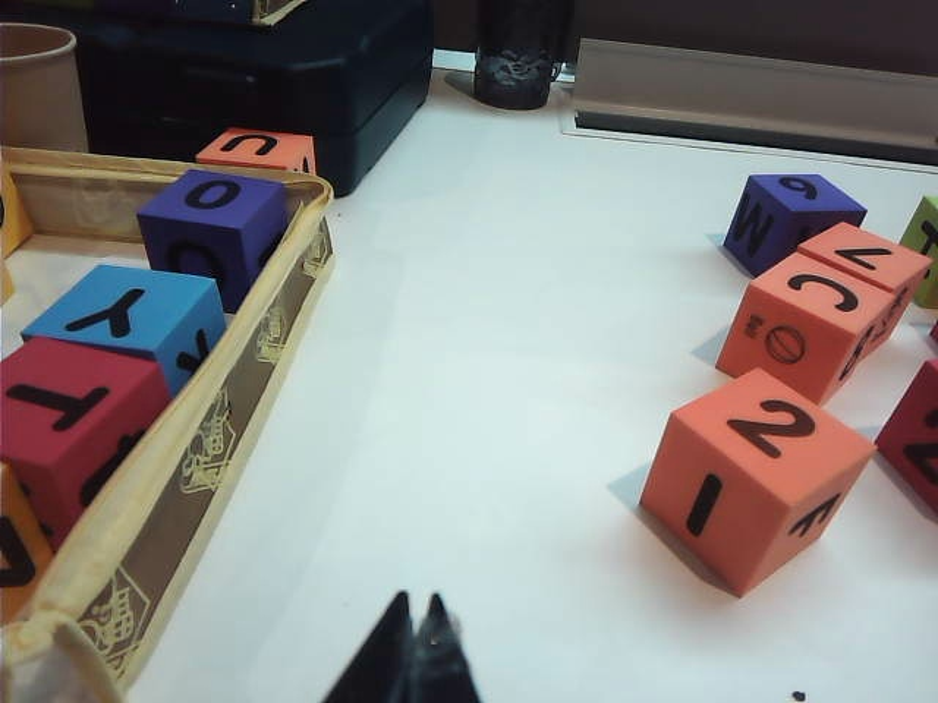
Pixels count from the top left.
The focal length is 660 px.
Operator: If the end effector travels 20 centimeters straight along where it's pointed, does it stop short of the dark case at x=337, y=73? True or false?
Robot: True.
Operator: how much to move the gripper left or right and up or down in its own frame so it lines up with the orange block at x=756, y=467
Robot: Move 9.7 centimeters right and 5.8 centimeters down.
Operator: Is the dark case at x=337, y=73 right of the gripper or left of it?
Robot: Confirmed: left.
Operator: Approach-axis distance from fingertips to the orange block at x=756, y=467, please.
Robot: I'd say 10.8 centimeters.
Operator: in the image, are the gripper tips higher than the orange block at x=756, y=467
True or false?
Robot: False.
